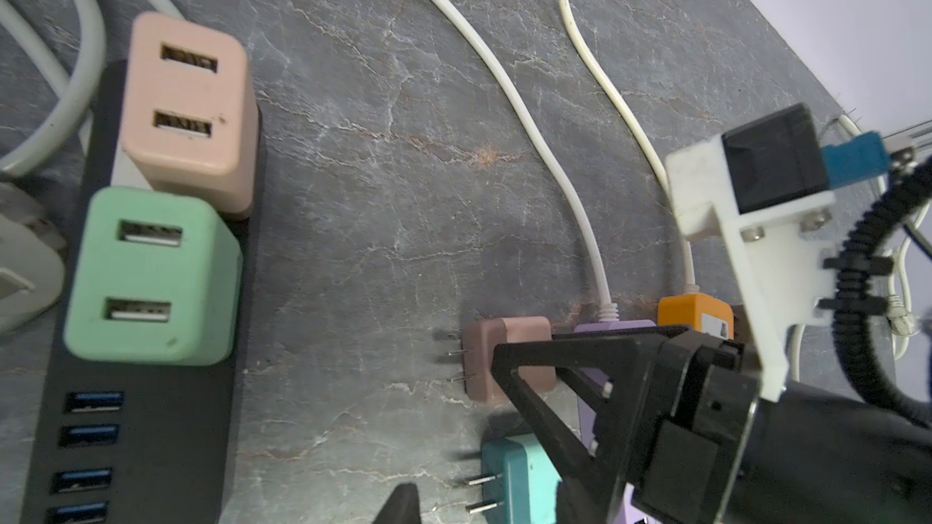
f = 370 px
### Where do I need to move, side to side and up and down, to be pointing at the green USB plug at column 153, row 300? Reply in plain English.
I'd say 79 mm left and 47 mm up.

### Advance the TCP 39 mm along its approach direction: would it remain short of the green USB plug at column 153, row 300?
No.

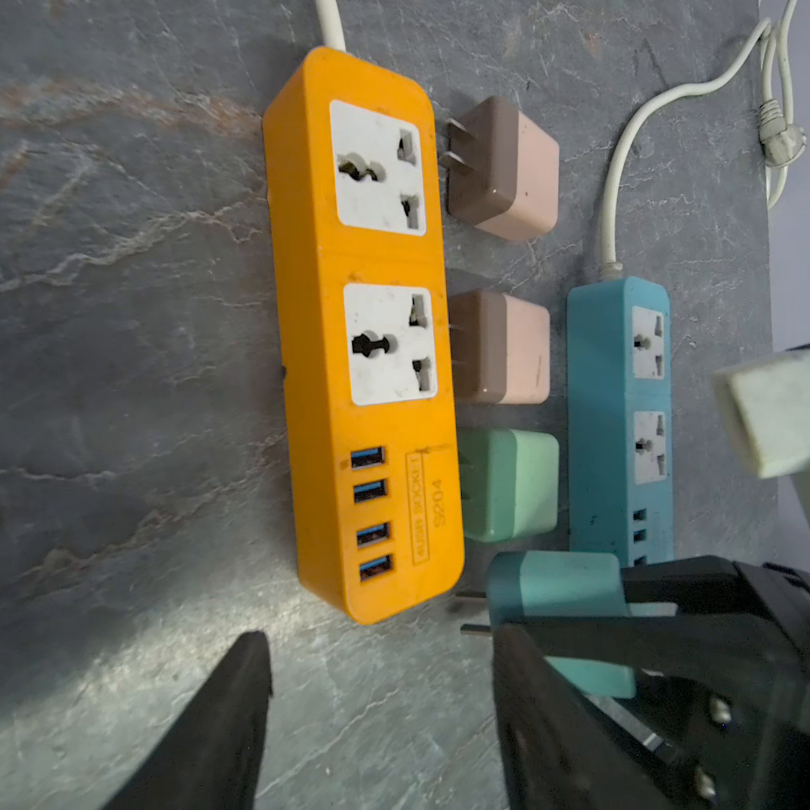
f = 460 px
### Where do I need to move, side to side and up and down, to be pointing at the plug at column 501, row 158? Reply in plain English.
I'd say 53 mm right and 86 mm up.

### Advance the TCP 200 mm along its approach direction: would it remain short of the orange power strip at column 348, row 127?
No.

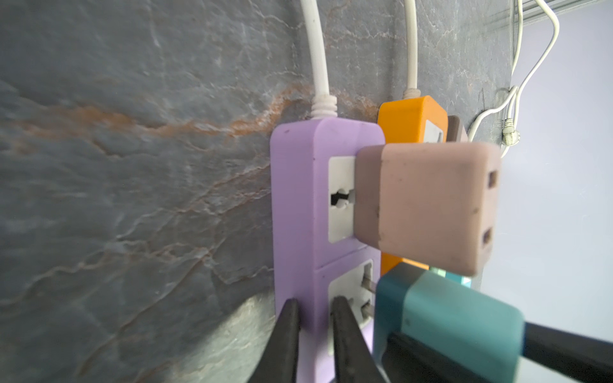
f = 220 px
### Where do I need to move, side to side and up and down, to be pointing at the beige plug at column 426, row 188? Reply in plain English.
I'd say 38 mm right and 56 mm up.

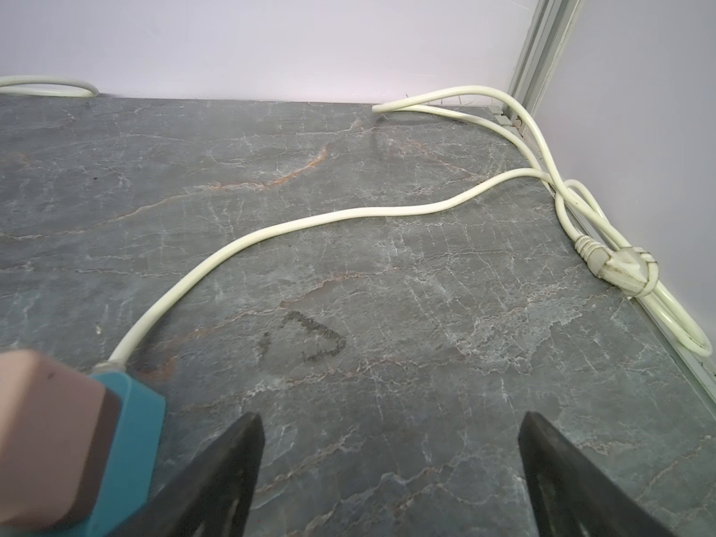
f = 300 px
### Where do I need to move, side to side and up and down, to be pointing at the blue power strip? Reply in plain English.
I'd say 103 mm left and 40 mm down.

